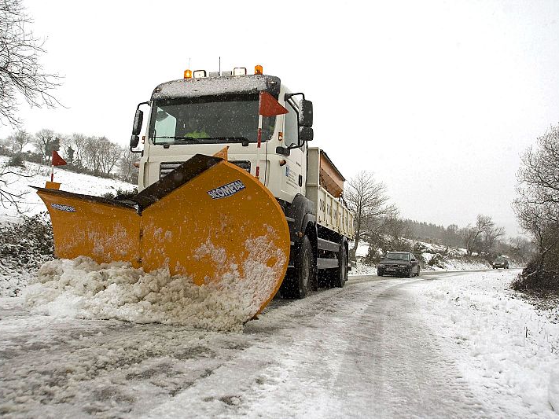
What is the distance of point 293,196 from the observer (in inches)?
228

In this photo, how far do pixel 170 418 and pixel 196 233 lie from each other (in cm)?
256

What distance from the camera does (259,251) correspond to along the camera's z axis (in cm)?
399

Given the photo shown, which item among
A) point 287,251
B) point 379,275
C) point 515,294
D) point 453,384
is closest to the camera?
point 453,384

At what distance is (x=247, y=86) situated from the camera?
5.54m

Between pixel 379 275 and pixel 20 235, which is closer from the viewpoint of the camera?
pixel 20 235

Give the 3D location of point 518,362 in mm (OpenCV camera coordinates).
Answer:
(2128, 1358, 3432)

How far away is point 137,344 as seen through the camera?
3118 mm

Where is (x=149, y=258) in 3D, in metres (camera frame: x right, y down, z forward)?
(-1.52, 0.57, 4.51)

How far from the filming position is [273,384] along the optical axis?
254 centimetres

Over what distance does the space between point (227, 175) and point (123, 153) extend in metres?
41.7

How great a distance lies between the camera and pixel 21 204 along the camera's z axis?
7.80m

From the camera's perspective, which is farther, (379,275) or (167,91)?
(379,275)

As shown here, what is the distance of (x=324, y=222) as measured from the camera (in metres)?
7.75

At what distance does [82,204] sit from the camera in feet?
15.4

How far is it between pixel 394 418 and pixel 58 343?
2.53 meters

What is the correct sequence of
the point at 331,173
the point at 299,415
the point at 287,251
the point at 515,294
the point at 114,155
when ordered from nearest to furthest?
1. the point at 299,415
2. the point at 287,251
3. the point at 331,173
4. the point at 515,294
5. the point at 114,155

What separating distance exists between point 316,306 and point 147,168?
332 centimetres

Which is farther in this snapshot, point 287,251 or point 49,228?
point 49,228

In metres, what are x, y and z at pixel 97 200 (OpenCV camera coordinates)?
(-2.10, -0.11, 4.47)

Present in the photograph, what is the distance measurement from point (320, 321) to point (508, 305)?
6065 millimetres

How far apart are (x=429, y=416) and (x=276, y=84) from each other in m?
4.62

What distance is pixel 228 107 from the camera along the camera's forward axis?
548cm
